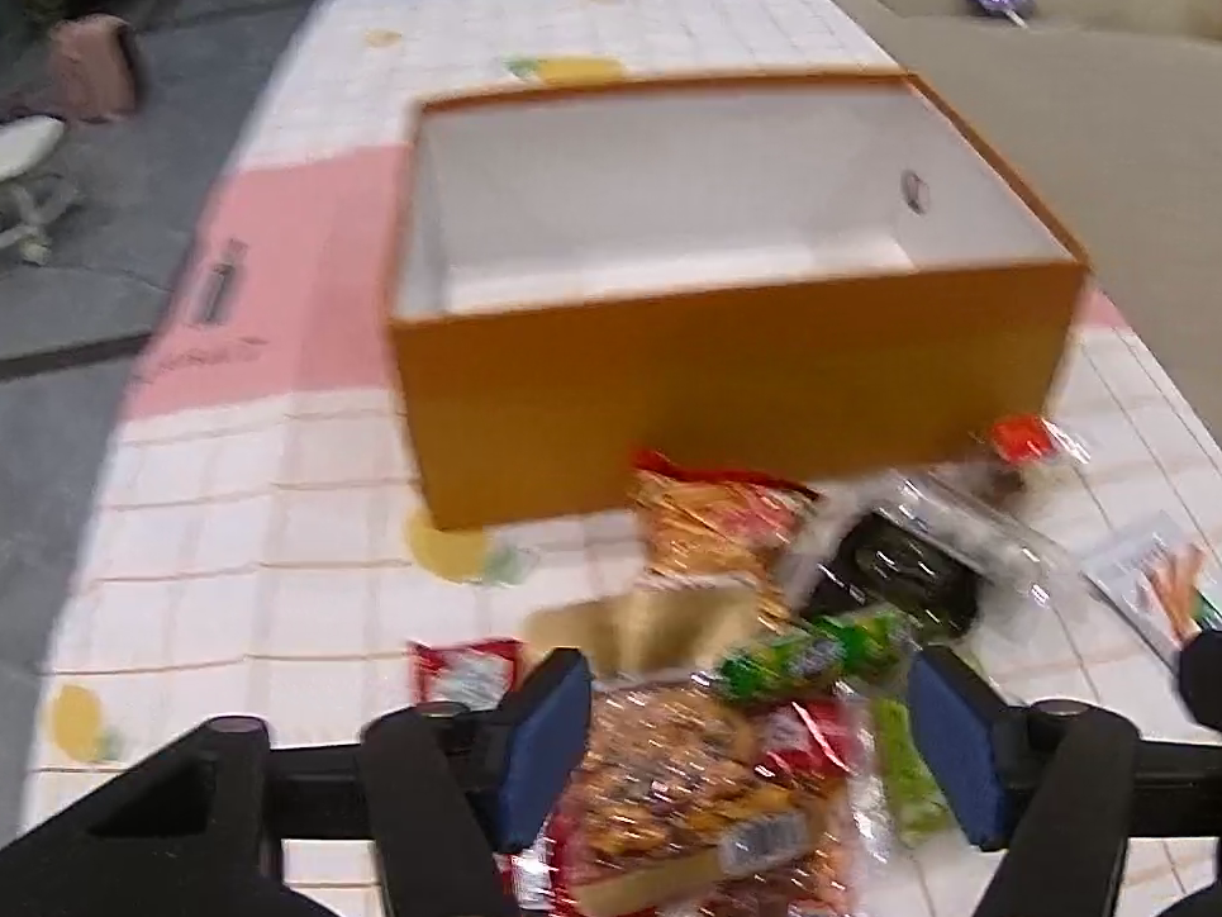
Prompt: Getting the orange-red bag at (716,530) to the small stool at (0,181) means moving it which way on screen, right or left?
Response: left

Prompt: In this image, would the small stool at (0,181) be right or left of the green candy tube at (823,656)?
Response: left

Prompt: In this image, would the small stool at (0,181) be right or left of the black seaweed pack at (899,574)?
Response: left

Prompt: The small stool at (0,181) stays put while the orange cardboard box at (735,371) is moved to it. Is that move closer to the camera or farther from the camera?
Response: farther

